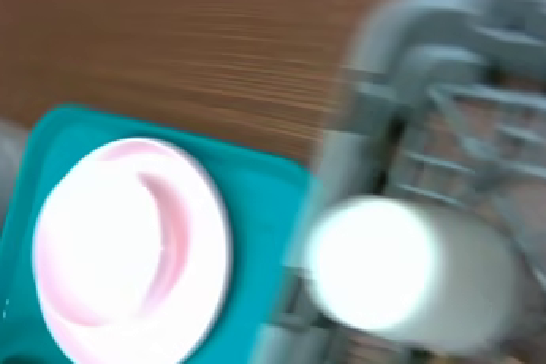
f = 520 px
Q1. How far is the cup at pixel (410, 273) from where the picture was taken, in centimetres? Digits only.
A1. 20.4

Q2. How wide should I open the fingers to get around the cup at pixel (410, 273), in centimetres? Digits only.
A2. 5.9

